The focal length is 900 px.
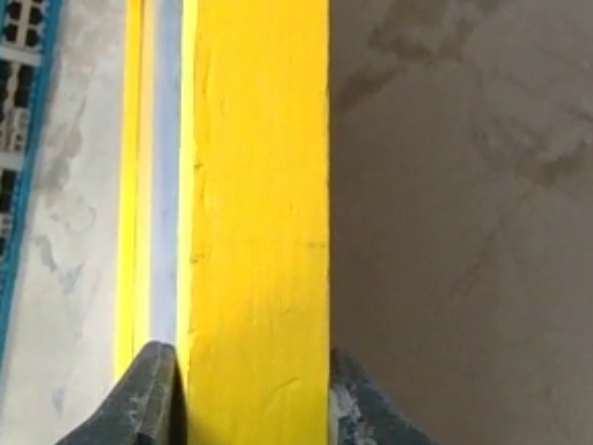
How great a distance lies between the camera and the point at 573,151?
10.91 inches

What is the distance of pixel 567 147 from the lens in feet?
0.92

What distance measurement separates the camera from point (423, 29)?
33.1 cm

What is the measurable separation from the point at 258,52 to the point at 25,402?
0.47 meters

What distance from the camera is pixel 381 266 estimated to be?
1.086ft

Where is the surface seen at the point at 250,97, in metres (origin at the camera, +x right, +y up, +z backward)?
(-0.007, 0.018, -0.130)

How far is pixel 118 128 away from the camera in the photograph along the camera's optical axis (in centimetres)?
49.8

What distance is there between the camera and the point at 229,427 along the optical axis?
0.12 meters

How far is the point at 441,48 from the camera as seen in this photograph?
12.76 inches

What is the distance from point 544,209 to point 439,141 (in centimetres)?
5.1

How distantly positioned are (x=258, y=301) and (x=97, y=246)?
0.39 metres

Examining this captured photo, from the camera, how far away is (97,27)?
0.53 meters

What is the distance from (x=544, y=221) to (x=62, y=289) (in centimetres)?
32.9

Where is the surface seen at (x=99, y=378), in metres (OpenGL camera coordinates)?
(-0.108, -0.085, -0.481)

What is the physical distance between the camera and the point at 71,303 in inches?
20.37

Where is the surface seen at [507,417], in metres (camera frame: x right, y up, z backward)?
(0.066, -0.062, -0.282)
